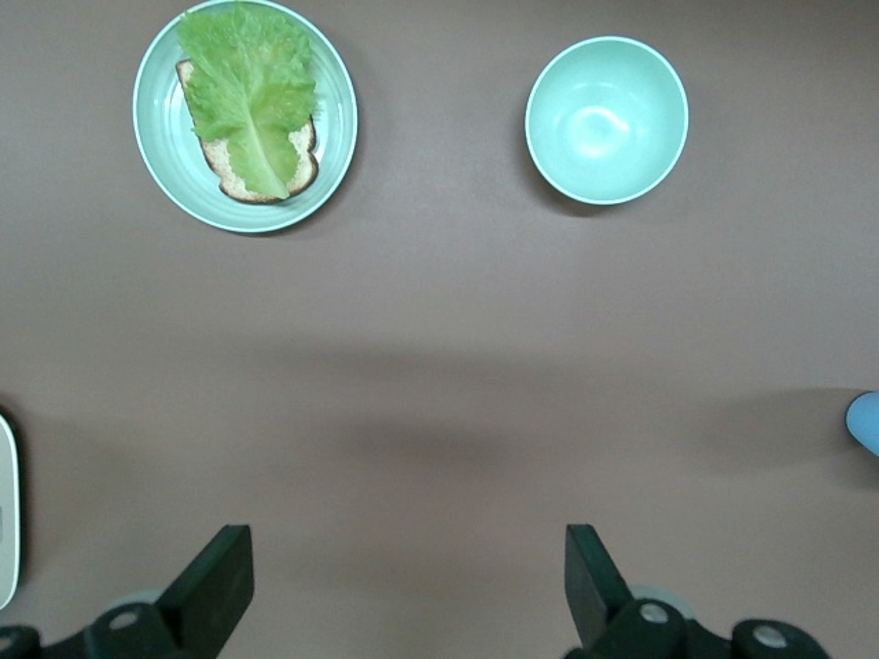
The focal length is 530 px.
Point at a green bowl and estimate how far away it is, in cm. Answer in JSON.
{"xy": [604, 120], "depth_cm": 47.9}
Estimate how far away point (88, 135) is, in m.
0.50
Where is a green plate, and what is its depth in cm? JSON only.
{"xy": [158, 153], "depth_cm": 48.0}
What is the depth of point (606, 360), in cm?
52.7
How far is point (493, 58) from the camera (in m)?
0.48
